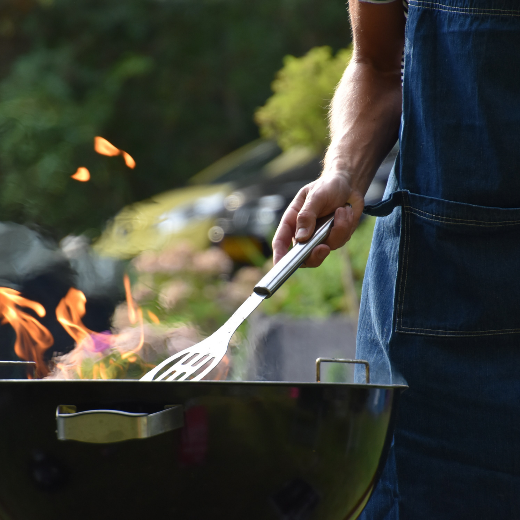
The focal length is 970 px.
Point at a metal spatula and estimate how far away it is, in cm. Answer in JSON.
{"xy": [222, 336], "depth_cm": 101.5}
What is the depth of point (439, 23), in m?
1.114
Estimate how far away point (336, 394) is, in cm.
91.6
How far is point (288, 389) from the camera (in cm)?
90.1
